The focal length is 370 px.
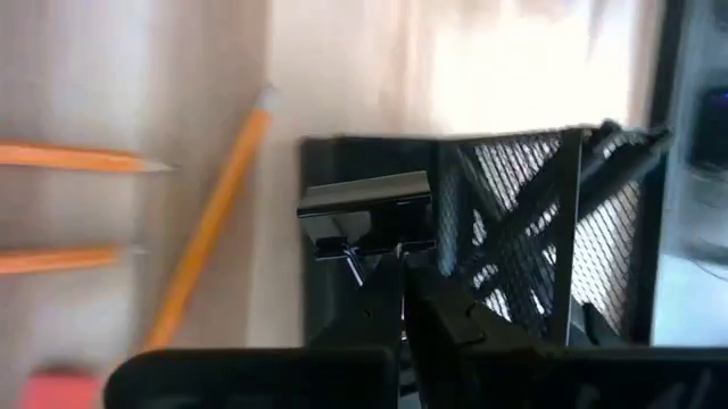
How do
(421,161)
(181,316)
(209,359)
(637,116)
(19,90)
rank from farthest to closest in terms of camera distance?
(637,116)
(421,161)
(181,316)
(19,90)
(209,359)

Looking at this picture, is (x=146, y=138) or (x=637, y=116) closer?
(x=146, y=138)

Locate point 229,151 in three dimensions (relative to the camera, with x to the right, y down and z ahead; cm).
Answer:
(-5.9, -2.2, 15.3)

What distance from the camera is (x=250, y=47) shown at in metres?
0.15

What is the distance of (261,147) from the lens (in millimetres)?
159

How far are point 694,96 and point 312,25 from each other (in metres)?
0.36

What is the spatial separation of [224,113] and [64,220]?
2.69 inches

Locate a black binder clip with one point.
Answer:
(364, 216)

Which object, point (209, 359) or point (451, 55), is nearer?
point (209, 359)

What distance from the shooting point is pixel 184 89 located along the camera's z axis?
14.3cm

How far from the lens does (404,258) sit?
105 millimetres

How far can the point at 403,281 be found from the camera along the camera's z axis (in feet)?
0.29

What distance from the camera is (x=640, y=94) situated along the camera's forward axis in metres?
0.32

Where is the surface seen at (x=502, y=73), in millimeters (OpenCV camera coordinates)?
(82, -82, 229)

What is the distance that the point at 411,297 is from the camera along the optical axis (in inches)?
3.34

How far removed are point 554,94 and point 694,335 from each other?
0.38 metres

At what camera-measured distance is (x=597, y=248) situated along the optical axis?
30.4 cm

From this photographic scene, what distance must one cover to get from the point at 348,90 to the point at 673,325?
1.455 feet
